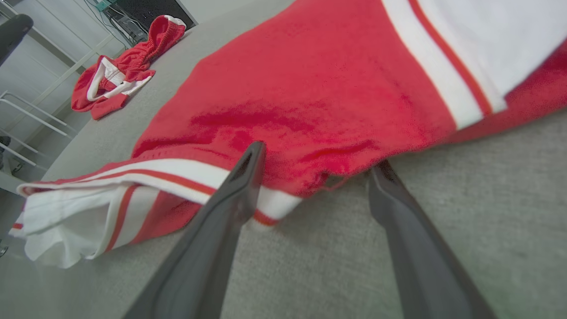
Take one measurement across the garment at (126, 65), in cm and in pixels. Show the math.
True span ≈ 22.1 cm
Endpoints: (81, 111), (174, 18)
Span in the image = sqrt((174 - 81)^2 + (111 - 18)^2) = 132 px
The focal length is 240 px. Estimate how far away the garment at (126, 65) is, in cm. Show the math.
Depth = focal length * true span / span in the image = 240 * 22.1 / 132 = 40.2 cm
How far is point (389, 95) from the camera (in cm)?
9.8
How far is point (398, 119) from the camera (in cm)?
9.3
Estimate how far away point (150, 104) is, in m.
0.282
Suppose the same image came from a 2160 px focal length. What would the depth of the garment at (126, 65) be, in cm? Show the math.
Depth = focal length * true span / span in the image = 2160 * 22.1 / 132 = 361.6 cm
